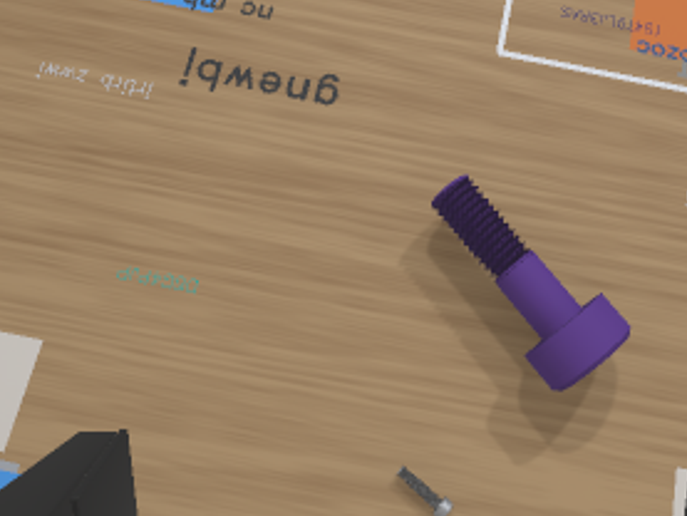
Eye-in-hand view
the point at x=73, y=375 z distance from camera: 29 cm
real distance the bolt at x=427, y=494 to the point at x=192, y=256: 13 cm
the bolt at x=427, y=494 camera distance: 26 cm
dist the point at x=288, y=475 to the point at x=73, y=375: 9 cm
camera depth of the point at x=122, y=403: 28 cm
